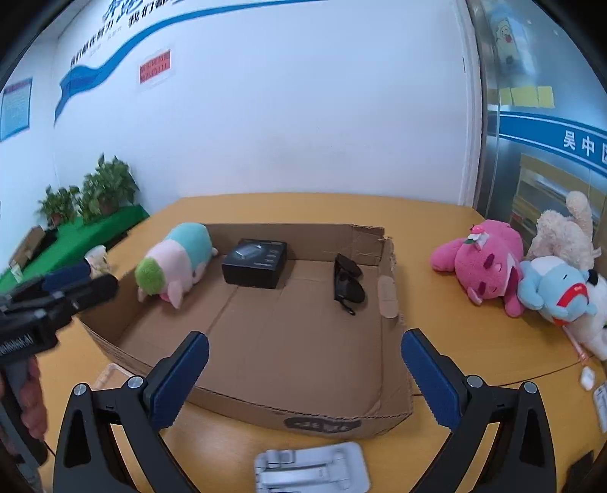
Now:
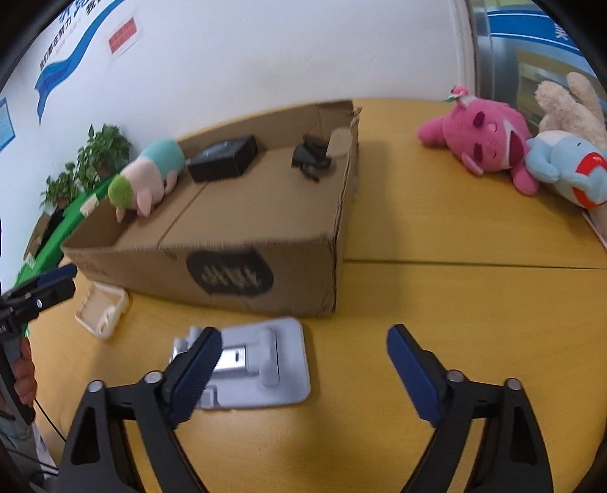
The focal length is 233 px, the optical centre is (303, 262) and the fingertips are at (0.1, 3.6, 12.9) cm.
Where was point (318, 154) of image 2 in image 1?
[354, 284]
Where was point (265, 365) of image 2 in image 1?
[342, 477]
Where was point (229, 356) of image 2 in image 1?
[314, 471]
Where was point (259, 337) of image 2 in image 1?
[335, 459]
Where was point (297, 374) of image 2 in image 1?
[361, 479]
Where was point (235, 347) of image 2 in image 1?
[318, 466]
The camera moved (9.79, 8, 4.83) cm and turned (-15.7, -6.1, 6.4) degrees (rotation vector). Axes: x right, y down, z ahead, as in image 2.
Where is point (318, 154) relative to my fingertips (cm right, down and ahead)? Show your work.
Same point in image 1: (354, 284)
Lens distortion: small
Corrected for the turn = (354, 284) rotated by (15.7, 6.1, -6.4) degrees = (380, 212)
Parallax in x = 380 − 318 = 62 px
Pixels from centre = 380 − 303 = 77 px
Depth = (focal length × move right − pixels from centre × move ahead) / parallax = (233 × 9.79 − 77 × 4.83) / 62 = (2281.07 − 371.91) / 62 = 1909.16 / 62 = 30.8 cm
Right of the camera ≈ 2.1 cm
Down from the camera ≈ -15.6 cm
From the fingertips = (right, down, depth) − fingertips = (2.1, -15.6, 30.8) − (0.1, 3.6, 12.9) = (2.0, -19.2, 17.9) cm
Between the fingers? no
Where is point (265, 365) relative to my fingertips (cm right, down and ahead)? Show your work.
Same point in image 1: (342, 477)
Lens distortion: too large to triangulate
Estimated depth ≈ 13.9 cm
Right of the camera ≈ -2.4 cm
Down from the camera ≈ 6.6 cm
From the fingertips = (right, down, depth) − fingertips = (-2.4, 6.6, 13.9) − (0.1, 3.6, 12.9) = (-2.5, 3.0, 1.0) cm
Between the fingers? no
